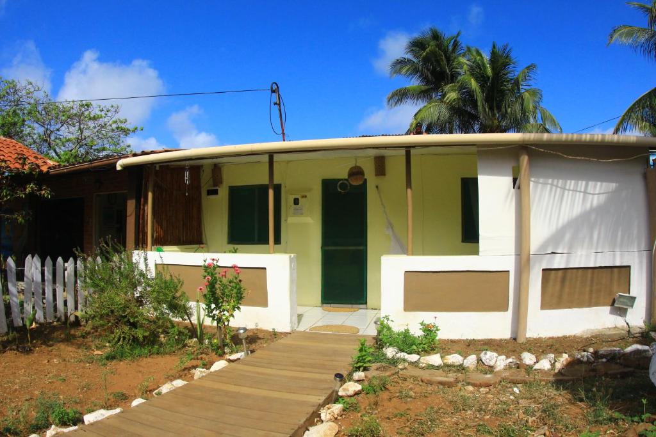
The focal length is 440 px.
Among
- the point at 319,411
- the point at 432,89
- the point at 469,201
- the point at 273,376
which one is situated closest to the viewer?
the point at 319,411

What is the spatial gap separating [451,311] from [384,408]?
85.2 inches

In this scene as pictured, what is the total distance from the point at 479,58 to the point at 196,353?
21565 millimetres

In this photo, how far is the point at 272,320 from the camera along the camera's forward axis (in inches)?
239

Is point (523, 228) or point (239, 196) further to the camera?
point (239, 196)

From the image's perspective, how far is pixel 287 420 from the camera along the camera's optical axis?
3.32 meters

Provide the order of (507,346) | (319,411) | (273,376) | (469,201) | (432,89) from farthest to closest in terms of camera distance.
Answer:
1. (432,89)
2. (469,201)
3. (507,346)
4. (273,376)
5. (319,411)

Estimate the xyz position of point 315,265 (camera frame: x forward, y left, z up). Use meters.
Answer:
(7.59, 0.22, -0.83)

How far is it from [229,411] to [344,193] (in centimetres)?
458

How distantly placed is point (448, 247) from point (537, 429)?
13.4ft

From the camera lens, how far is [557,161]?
5.55m

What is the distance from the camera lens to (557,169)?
555cm

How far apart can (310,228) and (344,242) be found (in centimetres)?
66

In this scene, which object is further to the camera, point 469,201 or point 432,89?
point 432,89

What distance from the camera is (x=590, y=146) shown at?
5574mm

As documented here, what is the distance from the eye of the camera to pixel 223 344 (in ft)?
17.6

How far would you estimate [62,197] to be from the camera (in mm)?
9625

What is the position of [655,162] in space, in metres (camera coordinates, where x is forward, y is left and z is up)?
(5.86, -4.41, 0.75)

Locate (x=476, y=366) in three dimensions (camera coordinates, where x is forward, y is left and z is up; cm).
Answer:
(462, -157, -158)

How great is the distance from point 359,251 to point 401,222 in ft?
2.85

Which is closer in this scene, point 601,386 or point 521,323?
point 601,386

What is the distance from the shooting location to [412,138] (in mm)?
5457

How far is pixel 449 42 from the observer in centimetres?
2450
